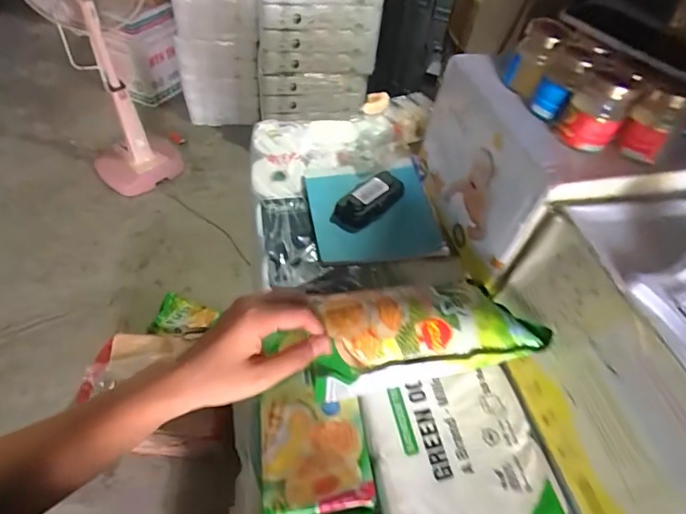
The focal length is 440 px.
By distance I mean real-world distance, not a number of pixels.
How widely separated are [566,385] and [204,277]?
1440 mm

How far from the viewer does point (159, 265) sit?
1.67 m

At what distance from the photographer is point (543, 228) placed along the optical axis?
17.11 inches

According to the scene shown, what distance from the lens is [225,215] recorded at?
5.940ft

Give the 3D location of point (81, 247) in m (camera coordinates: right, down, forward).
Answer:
(-0.977, -0.038, 1.625)

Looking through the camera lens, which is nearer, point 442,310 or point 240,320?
point 240,320

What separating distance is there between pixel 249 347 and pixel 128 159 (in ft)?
5.94

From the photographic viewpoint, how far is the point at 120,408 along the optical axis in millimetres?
316

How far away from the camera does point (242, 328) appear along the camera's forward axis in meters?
0.32

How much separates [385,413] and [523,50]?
428 millimetres

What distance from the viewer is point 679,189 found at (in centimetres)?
45.0

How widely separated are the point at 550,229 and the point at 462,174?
171 millimetres

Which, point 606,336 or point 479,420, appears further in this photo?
point 479,420

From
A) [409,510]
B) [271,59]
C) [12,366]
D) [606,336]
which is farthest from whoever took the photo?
[271,59]

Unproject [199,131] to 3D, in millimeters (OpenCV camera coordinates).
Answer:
(-707, -622, 2126)

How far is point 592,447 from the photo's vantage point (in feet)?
1.32

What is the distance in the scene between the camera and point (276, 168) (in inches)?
26.88

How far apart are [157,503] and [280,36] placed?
5.121 feet

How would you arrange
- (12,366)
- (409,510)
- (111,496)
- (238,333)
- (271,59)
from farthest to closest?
(271,59), (12,366), (111,496), (409,510), (238,333)

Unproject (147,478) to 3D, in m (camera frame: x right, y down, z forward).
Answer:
(-0.530, 0.598, 1.205)

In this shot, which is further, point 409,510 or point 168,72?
point 168,72

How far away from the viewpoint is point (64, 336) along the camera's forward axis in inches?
58.62
